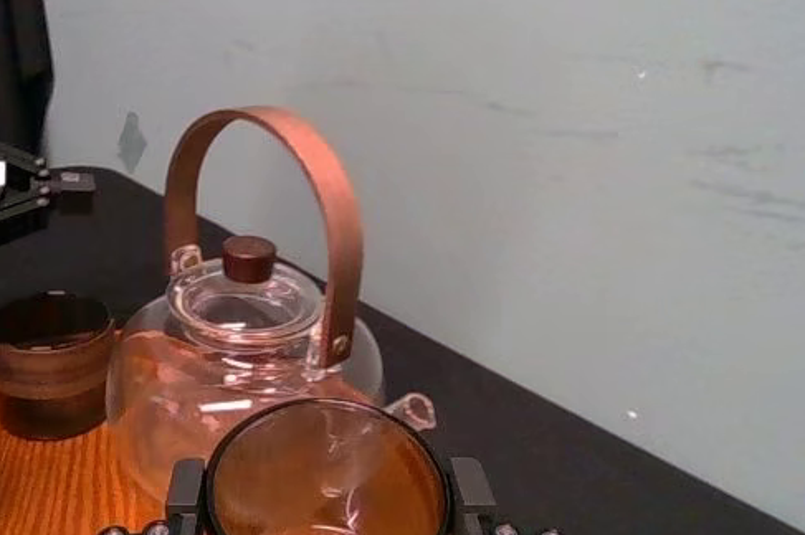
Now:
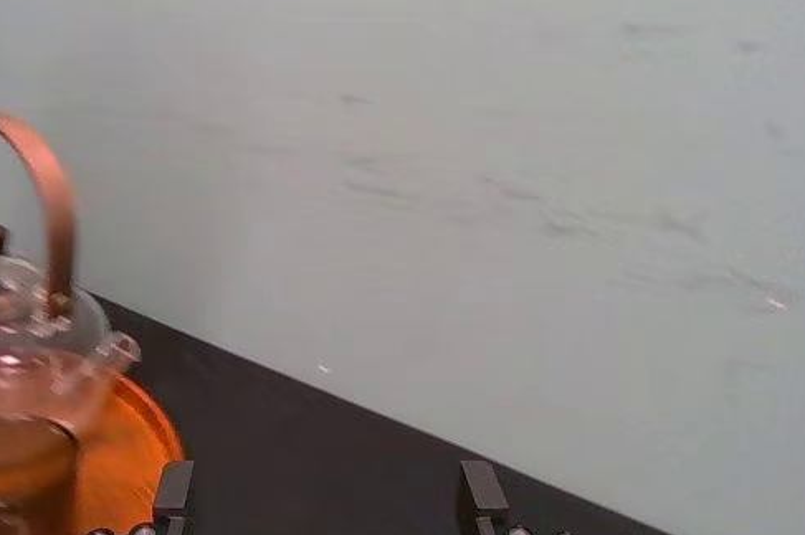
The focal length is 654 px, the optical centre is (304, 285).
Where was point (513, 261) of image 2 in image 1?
out of view
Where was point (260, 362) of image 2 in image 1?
[542, 394]
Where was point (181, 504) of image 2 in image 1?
on the gripper
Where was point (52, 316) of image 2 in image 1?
[327, 360]
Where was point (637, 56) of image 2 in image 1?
out of view
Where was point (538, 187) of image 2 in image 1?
out of view
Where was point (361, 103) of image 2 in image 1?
[732, 70]
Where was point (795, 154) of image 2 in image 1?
out of view
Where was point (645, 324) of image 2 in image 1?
out of view
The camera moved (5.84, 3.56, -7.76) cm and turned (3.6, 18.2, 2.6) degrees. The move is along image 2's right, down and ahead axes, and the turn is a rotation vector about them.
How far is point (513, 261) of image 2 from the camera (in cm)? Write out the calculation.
Match in image 1: out of view, so can't triangulate
Estimated depth ≈ 43.2 cm
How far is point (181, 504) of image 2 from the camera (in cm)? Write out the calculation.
Match in image 1: it moves with the camera, so can't triangulate
Estimated depth ≈ 16.1 cm
